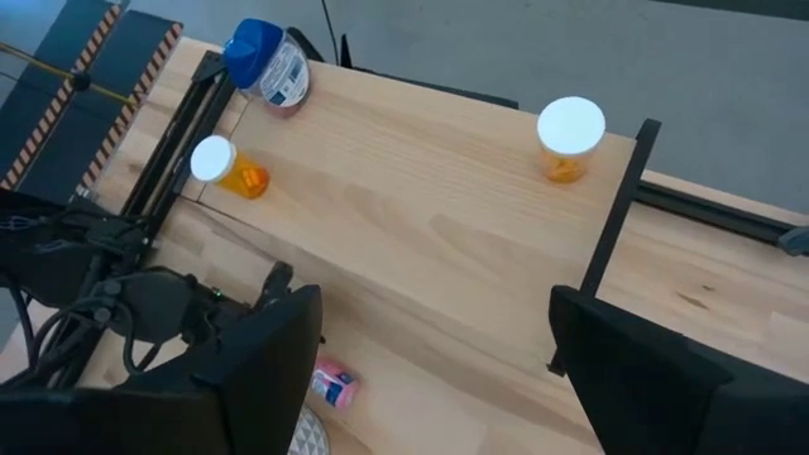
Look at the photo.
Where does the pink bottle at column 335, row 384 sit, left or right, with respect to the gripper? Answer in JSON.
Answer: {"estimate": "left"}
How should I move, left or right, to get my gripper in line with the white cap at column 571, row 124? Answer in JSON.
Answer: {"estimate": "right"}
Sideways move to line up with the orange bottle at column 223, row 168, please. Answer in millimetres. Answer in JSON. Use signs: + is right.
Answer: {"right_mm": -173}
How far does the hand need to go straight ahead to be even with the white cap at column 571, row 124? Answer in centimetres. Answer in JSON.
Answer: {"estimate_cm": 20.1}
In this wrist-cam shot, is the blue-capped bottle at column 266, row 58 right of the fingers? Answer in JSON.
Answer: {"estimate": false}
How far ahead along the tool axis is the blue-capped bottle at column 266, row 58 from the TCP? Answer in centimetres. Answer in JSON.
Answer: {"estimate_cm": 31.6}
